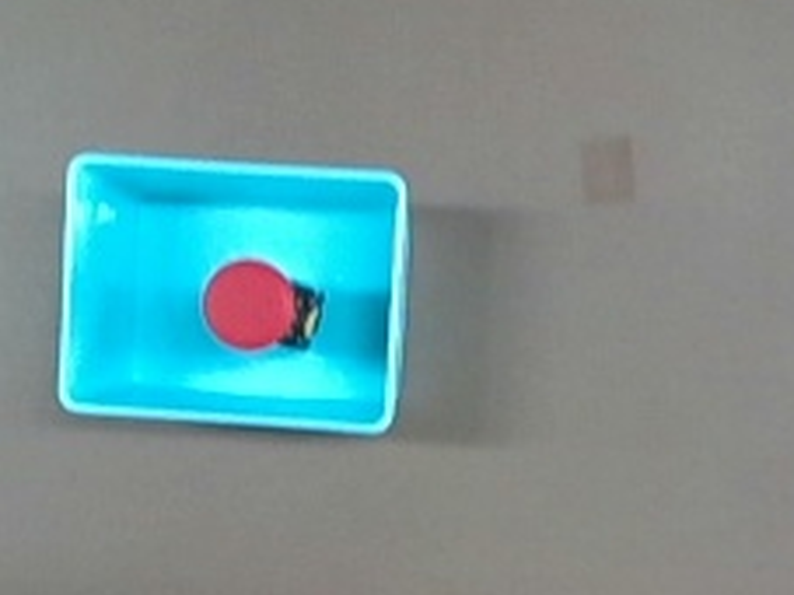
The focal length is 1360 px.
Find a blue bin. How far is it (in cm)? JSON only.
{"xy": [152, 229], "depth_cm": 62.8}
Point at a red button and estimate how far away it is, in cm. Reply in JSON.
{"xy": [243, 299], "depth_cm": 55.5}
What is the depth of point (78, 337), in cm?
58.3
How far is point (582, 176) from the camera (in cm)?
62.4
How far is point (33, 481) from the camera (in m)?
0.647
